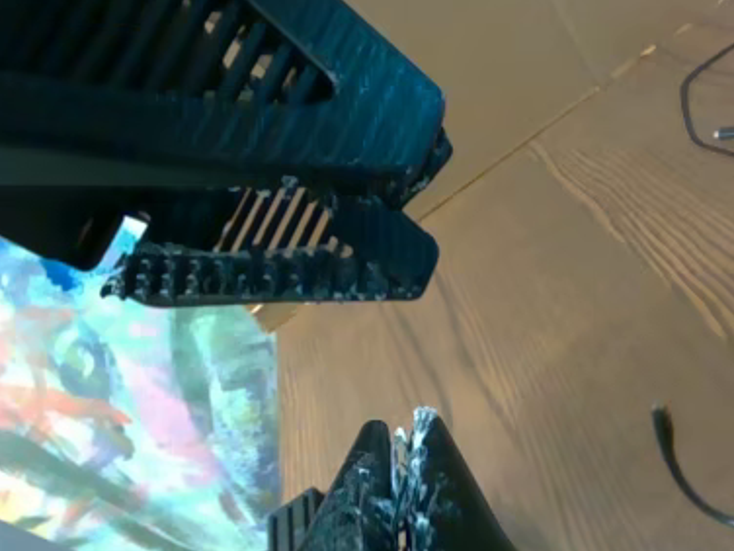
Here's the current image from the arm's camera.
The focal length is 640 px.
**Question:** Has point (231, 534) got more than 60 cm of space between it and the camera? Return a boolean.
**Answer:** true

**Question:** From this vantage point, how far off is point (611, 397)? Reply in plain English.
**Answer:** Point (611, 397) appears at a camera distance of 51.4 cm.

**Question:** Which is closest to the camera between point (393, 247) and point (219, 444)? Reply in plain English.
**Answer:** Between point (393, 247) and point (219, 444), the lens is nearest to point (393, 247).

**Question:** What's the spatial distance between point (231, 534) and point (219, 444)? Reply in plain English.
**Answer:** The Euclidean distance from point (231, 534) to point (219, 444) measures 23.0 cm.

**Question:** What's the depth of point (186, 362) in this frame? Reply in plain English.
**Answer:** Point (186, 362) is at a depth of 99.2 cm.

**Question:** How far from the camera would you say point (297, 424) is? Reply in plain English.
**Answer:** From the viewpoint of this photo, point (297, 424) is 76.6 cm away.

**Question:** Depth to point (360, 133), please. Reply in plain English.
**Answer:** Looking through the camera, point (360, 133) is about 8.6 cm away.

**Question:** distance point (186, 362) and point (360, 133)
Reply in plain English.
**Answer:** The segment joining point (186, 362) and point (360, 133) has a length of 96.0 cm.

